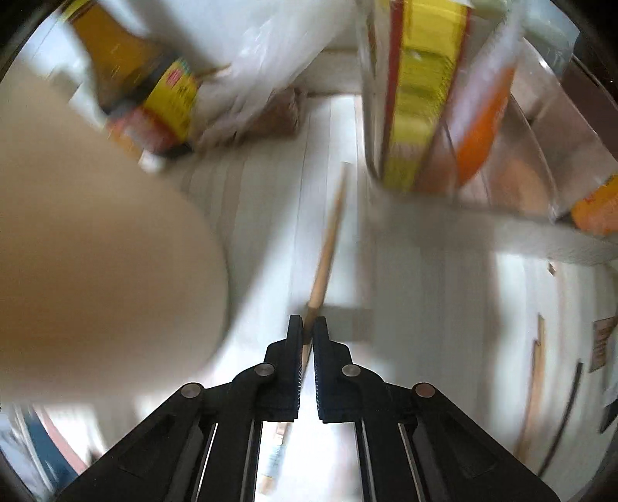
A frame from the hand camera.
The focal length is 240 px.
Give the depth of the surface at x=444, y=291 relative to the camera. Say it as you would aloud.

Thirteen centimetres

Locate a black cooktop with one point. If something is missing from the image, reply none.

none

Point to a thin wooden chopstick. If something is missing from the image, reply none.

x=328, y=247

